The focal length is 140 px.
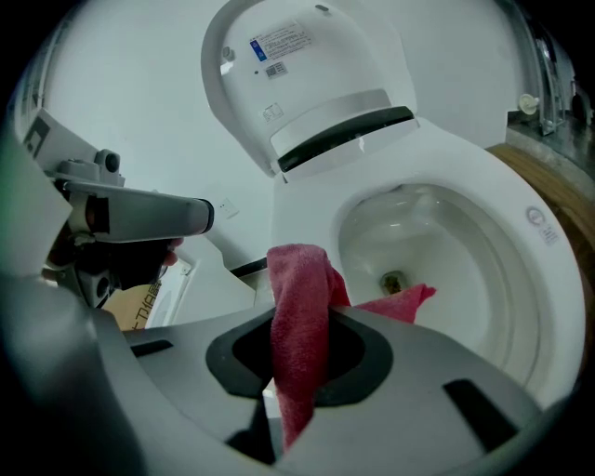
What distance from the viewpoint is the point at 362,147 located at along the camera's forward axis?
218 mm

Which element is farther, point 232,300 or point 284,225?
point 232,300

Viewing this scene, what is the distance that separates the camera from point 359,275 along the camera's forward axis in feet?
1.129

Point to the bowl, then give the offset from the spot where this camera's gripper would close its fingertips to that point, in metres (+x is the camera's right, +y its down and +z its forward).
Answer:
(428, 269), offset (0.309, 0.030, 0.153)

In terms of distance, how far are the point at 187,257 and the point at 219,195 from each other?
29.5 cm

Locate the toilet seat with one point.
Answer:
[483,182]

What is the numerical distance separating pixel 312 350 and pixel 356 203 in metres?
0.214

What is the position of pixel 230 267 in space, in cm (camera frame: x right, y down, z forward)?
(-49.8, 23.4, 91.0)

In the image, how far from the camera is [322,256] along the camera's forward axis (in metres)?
0.095

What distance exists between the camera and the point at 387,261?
0.343m

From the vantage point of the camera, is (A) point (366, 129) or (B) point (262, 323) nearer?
(B) point (262, 323)

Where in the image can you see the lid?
(297, 74)

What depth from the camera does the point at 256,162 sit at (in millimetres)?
288

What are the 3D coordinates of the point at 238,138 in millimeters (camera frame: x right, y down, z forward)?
(-137, -209, 258)

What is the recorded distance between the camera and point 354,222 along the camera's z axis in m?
0.321

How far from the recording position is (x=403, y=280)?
32.7 centimetres

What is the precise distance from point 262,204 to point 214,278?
0.394 metres

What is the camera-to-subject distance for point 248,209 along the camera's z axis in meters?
0.605

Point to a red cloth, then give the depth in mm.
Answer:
[297,278], 81 mm

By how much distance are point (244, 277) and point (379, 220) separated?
3.052ft

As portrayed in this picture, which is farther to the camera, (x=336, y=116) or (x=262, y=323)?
(x=336, y=116)
